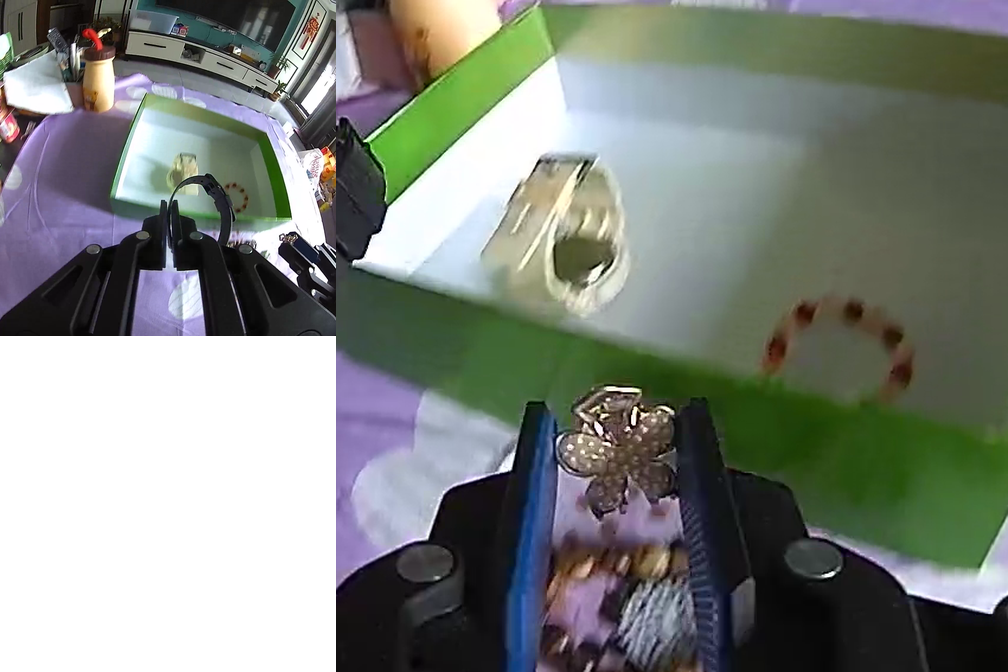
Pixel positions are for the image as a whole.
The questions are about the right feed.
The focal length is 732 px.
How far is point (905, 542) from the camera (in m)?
0.19
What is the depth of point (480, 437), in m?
0.26
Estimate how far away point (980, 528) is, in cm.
16.7
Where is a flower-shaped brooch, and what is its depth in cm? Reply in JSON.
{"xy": [620, 463], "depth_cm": 12.5}
